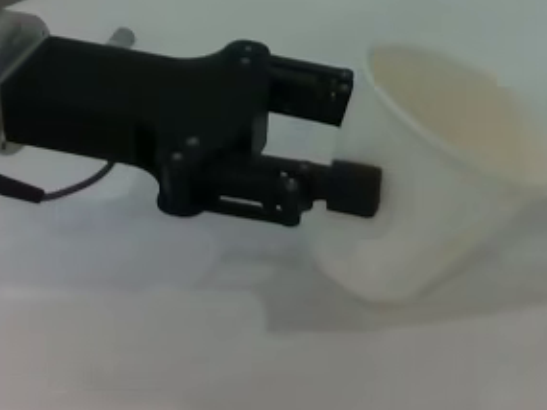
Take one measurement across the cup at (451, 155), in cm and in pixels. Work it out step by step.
Actual size ≈ 10.1 cm
Edges: (400, 302), (481, 70)
Apparent size = √((481 - 400)² + (302 - 70)²) = 246 px
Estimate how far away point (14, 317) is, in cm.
50.5
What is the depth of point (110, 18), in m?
0.72
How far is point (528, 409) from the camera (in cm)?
41.3
